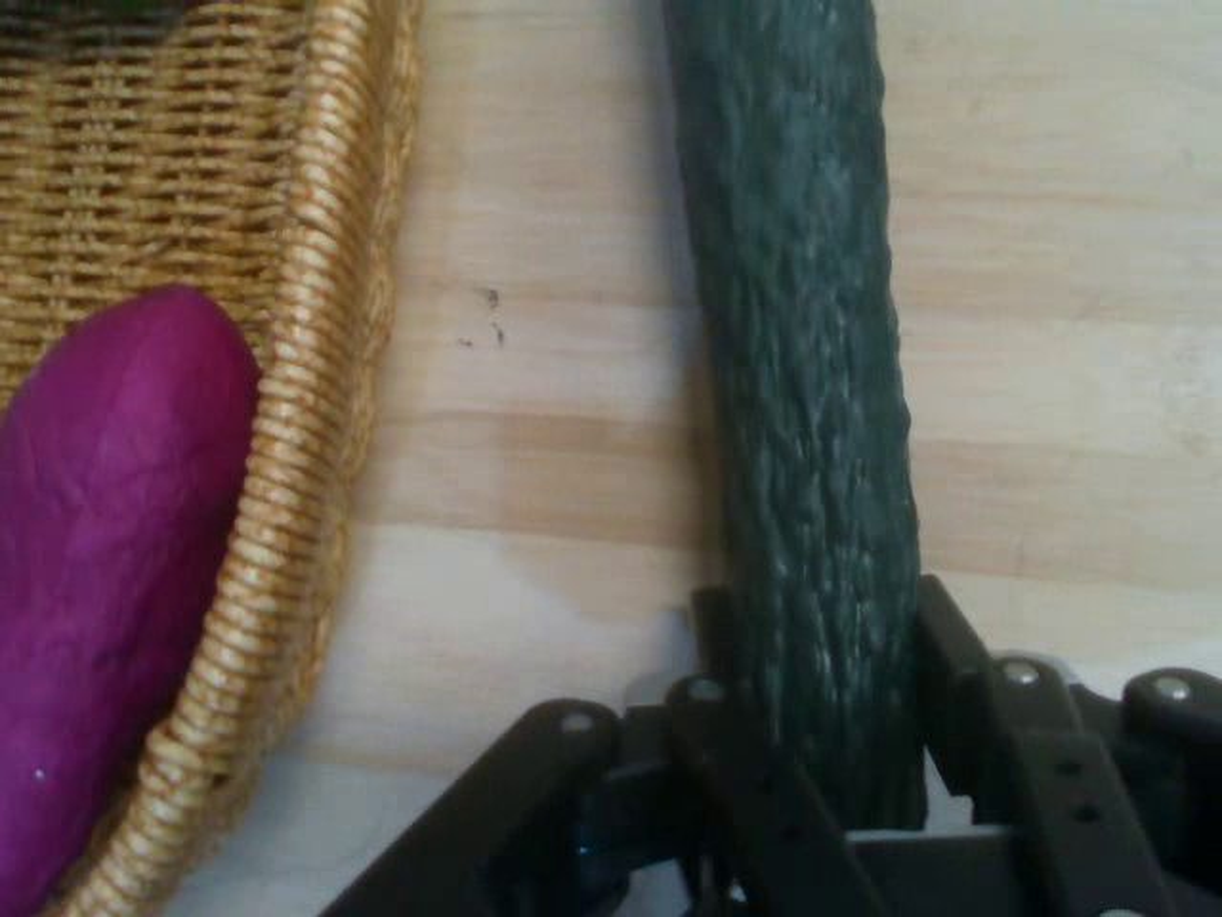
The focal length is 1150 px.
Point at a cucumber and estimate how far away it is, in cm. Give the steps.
Location: (800, 381)
Edges: (720, 421), (906, 403)
Size in the image = sqrt((906 - 720)**2 + (421 - 403)**2) = 187 px
Real size ~ 2.8 cm
Distance from the camera = focal length * real size / size in the image = 1150 * 2.8 / 187 = 17.2 cm
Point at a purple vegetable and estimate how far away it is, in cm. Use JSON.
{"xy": [115, 554], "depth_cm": 18.6}
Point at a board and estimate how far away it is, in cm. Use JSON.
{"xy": [535, 480], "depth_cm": 22.7}
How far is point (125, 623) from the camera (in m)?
0.18
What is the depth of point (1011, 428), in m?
0.21
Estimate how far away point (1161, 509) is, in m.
0.21
